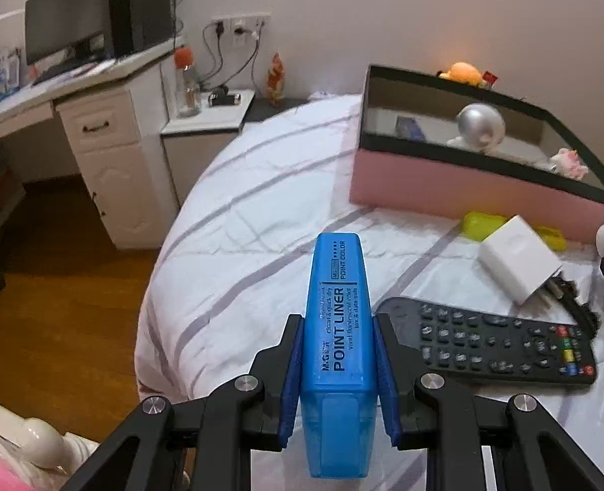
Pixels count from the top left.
In terms of depth, which comes first from the camera: the black remote located at (489,345) or the white charger located at (518,261)?
The black remote
What's the camera depth reading for point (476,140), in centimetres? No need to be exact. Say it as you would aloud.
Twenty-three centimetres
Which is nearer in depth, the blue Point Liner highlighter located at (337,316) or the nightstand located at (207,113)?
The blue Point Liner highlighter
How far off is the yellow highlighter located at (481,225) from whoever took this picture, in centimetres? No need to be exact. Say it as you would aloud.
Twenty centimetres
